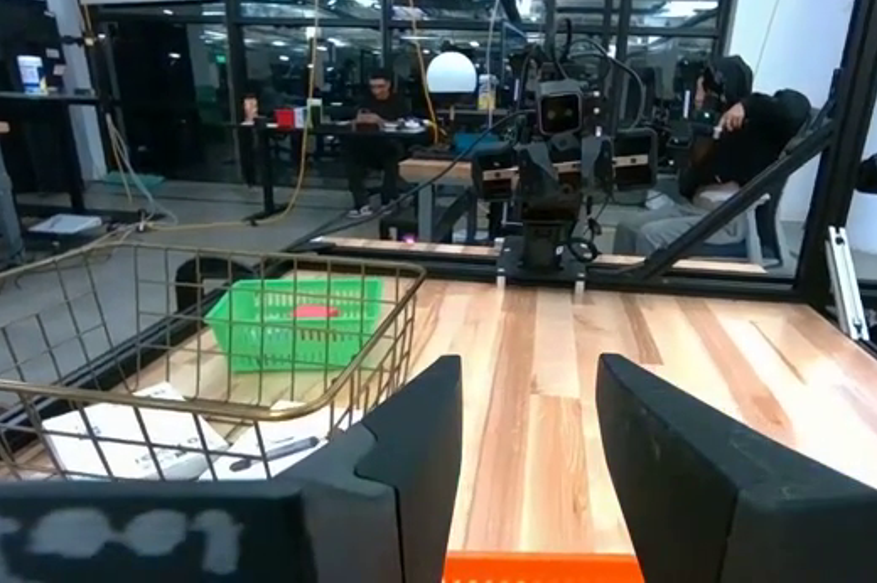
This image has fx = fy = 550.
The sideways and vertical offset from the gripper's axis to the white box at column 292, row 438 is 14.5 cm left and 17.5 cm down.
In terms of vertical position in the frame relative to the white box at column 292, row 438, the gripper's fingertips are further up.
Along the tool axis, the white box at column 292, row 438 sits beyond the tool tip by 22.3 cm.
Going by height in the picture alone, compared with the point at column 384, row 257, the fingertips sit lower.
